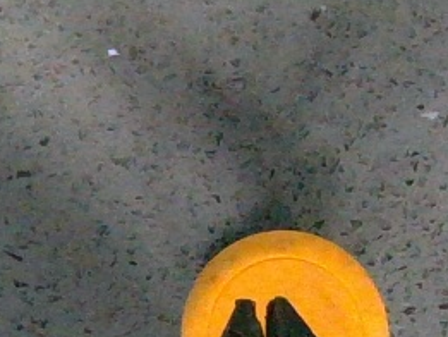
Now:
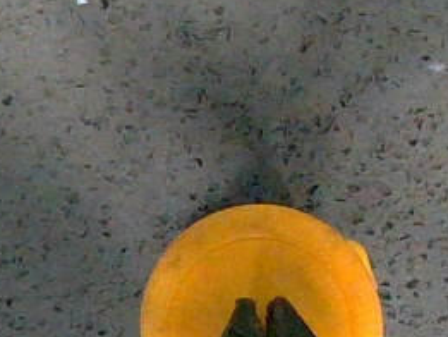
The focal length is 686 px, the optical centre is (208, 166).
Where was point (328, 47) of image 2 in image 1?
[333, 96]
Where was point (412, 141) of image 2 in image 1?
[409, 181]
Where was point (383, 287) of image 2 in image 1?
[383, 313]
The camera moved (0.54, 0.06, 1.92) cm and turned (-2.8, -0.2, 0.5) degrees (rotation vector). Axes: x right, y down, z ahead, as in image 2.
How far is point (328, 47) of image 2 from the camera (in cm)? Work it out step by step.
Same point in image 1: (333, 96)
Lens distortion: small
With the camera's turn undone = (333, 96) rotated by (2.8, 0.2, -0.5) degrees = (335, 61)
Parallax in y = 61 - 47 = 14 px
Pixels from centre = 61 - 166 = -105 px
Depth = (focal length * move down - pixels from centre * move ahead) / parallax = (686 * 0.06 - (-105) * 1.92) / 14 = (41.16 - (-201.6)) / 14 = 242.76 / 14 = 17.3 cm
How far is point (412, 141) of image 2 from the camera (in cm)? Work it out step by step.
Same point in image 1: (409, 181)
Lens distortion: small
With the camera's turn undone = (409, 181) rotated by (2.8, 0.2, -0.5) degrees = (412, 146)
Parallax in y = 146 - 141 = 5 px, too small to triangulate
Depth by eye ≈ 16.9 cm
